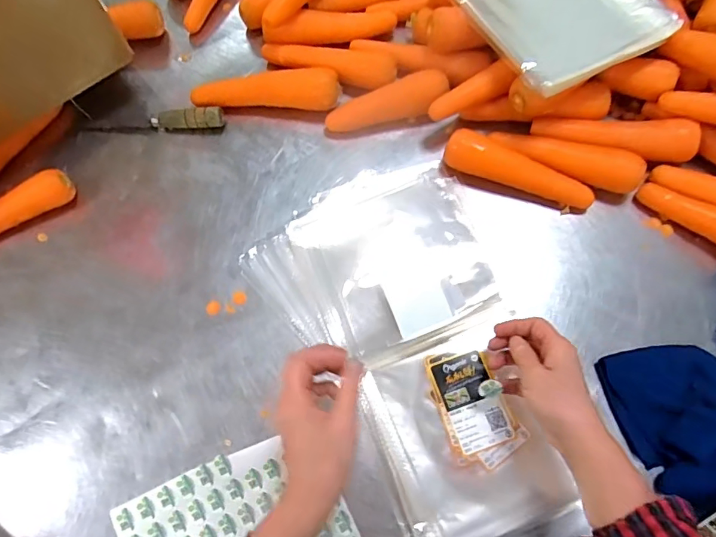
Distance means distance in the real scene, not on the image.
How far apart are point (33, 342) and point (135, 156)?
26.7cm

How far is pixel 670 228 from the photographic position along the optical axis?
58.0 centimetres

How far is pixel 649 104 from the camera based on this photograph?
601mm

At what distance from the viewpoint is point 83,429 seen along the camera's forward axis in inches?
20.76

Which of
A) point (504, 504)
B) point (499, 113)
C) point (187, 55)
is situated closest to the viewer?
point (504, 504)

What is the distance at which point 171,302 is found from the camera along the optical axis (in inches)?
22.39

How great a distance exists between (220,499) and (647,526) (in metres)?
0.382

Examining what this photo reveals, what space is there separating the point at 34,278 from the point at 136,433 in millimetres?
240

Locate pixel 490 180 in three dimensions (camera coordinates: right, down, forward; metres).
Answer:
(0.171, -0.113, 0.601)

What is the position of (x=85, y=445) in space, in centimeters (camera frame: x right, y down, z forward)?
(-30.3, 19.7, 52.1)

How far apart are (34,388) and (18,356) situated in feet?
0.151

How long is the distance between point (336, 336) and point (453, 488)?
0.196 m

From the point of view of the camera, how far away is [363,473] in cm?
50.1

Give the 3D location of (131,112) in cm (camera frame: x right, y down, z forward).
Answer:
(-31.7, -21.9, 65.4)

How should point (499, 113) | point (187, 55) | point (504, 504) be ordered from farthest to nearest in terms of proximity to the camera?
point (187, 55) > point (499, 113) > point (504, 504)

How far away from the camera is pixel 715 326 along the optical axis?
1.772 feet

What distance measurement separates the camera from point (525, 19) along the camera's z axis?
60.1cm

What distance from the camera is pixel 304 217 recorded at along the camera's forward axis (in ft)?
1.927

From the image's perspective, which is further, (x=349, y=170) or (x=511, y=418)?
(x=349, y=170)

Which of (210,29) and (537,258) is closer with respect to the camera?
(537,258)

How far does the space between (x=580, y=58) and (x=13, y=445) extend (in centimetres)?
79.8

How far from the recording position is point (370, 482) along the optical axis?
49.6 centimetres
